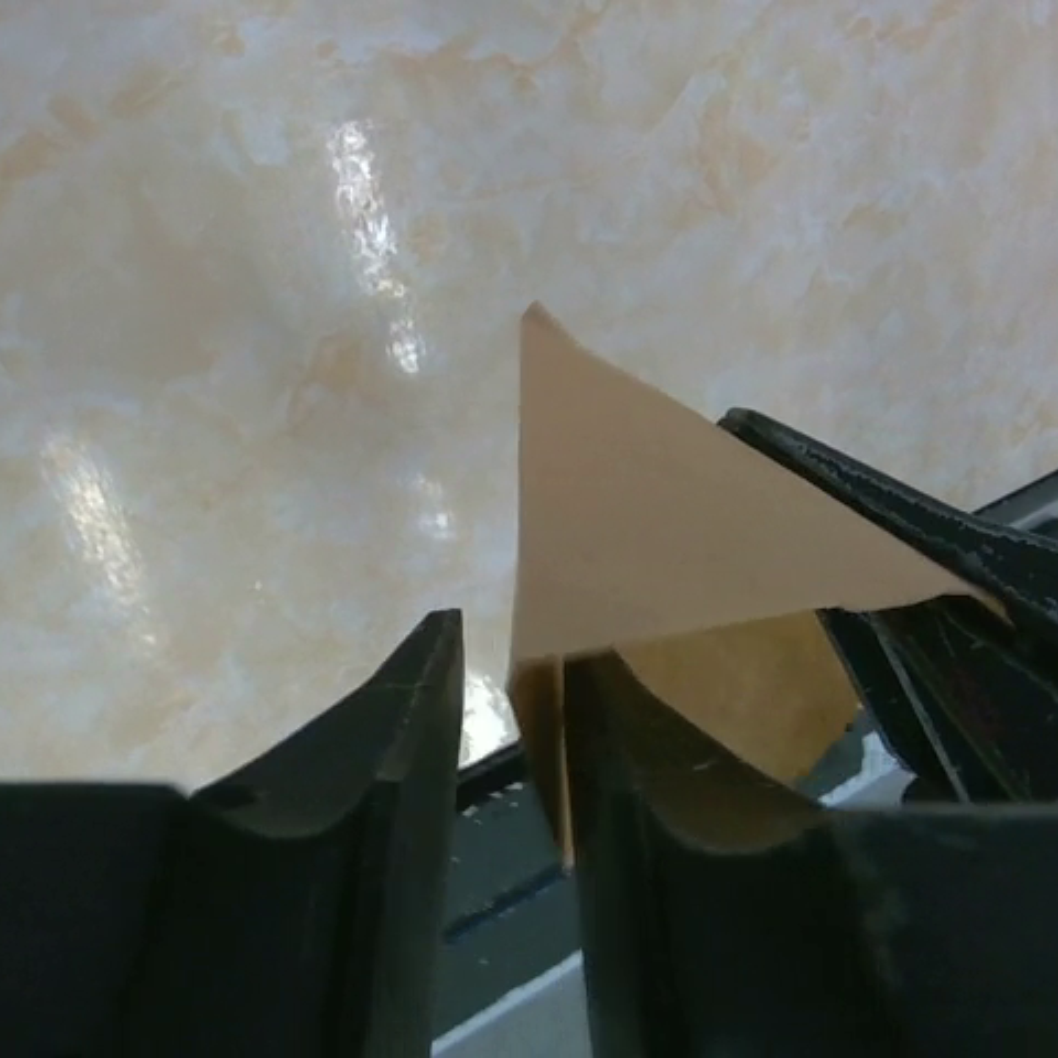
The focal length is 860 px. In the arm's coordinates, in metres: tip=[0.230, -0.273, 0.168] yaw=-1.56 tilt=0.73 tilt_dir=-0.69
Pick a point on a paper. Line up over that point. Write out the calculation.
Paper: pixel (679, 552)
Spot straight below the gripper: (273, 455)
Gap right in the image ≈ 0.013 m
Gap up in the image ≈ 0.023 m (as if seen from straight overhead; perspective puts the point's pixel below the landing spot)
Image right, in the arm's axes = (cos(yaw), sin(yaw)) = (cos(-1.56), sin(-1.56)) = (0.011, -1.000)
Image up, in the arm's axes = (-sin(yaw), cos(yaw)) = (1.000, 0.011)
Move = gap right · image right + gap up · image up = 0.013 · (0.011, -1.000) + 0.023 · (1.000, 0.011) = (0.023, -0.013) m
New position = tip + move = (0.230, -0.273) + (0.023, -0.013) = (0.253, -0.286) m
Length of the move = √(0.023² + (-0.013)²) = 0.026 m
Lined up already (within 0.02 m)? 0.026 ≥ 0.02, so no
